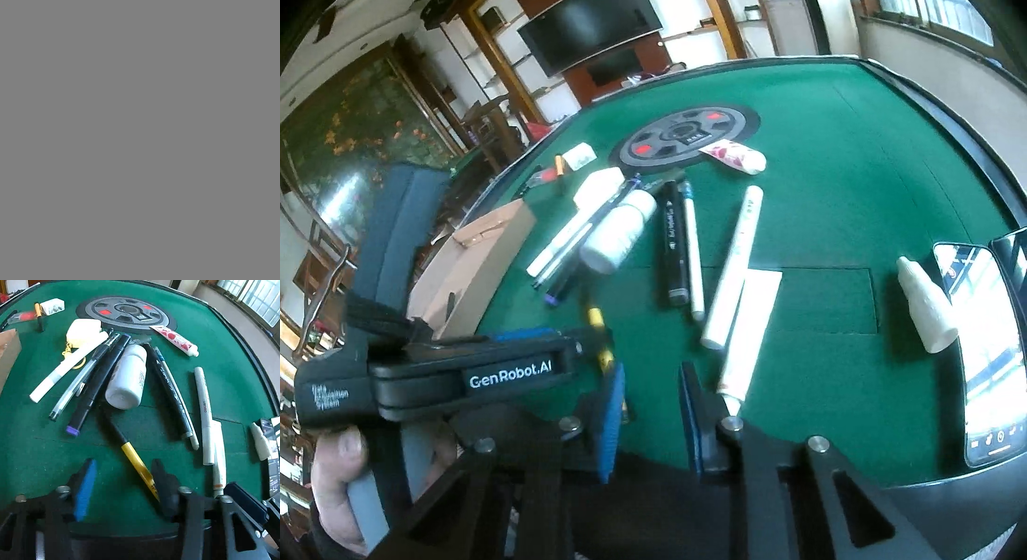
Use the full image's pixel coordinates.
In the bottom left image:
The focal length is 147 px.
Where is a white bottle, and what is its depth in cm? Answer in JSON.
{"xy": [127, 379], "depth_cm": 13.0}
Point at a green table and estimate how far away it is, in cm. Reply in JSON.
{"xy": [30, 457], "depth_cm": 12.1}
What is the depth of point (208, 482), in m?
0.141
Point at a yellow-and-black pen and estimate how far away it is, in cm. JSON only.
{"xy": [136, 462], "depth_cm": 13.2}
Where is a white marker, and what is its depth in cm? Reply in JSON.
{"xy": [203, 412], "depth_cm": 16.3}
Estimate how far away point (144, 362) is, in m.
0.154
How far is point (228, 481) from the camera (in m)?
0.145
